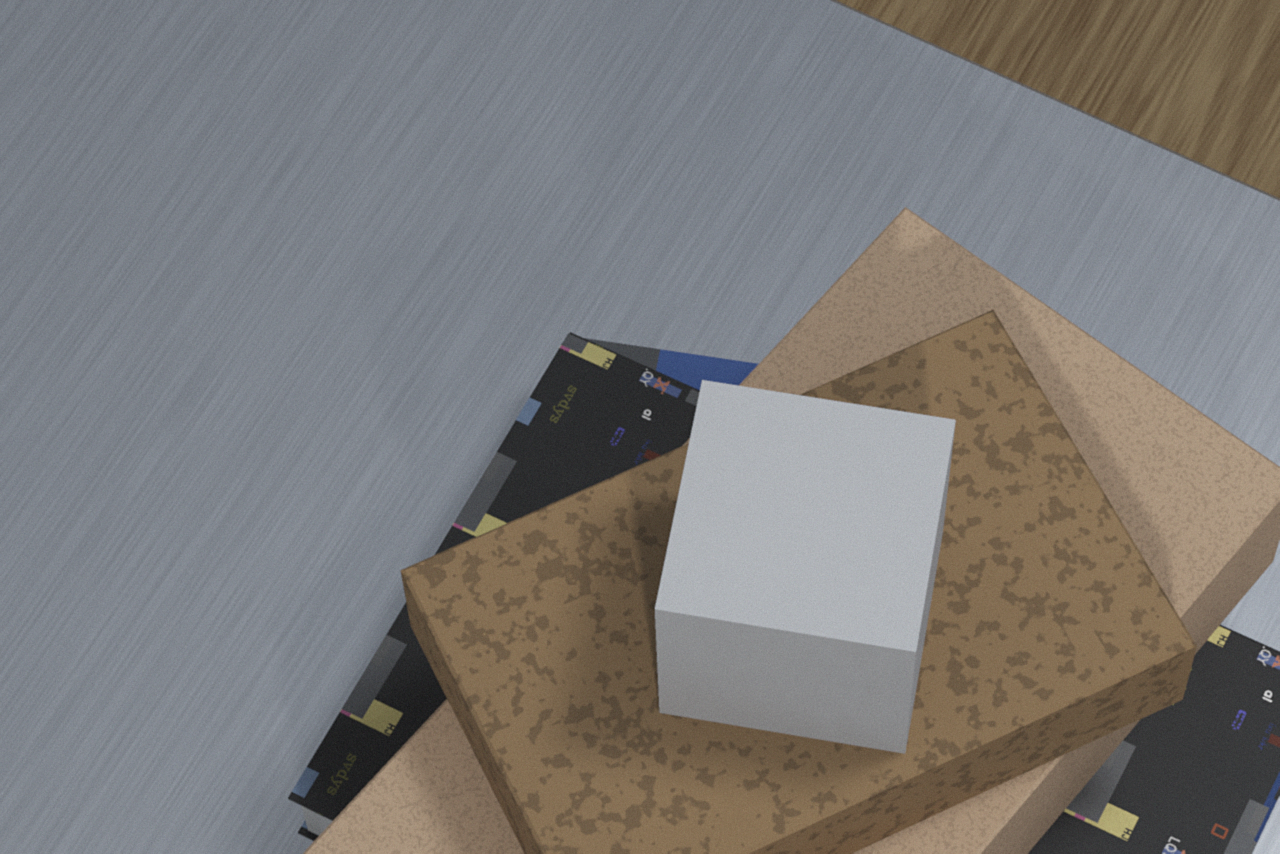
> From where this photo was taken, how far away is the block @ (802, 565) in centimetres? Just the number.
74.6
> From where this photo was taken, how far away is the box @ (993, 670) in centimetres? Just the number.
79.2
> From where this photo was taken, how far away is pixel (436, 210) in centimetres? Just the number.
97.6
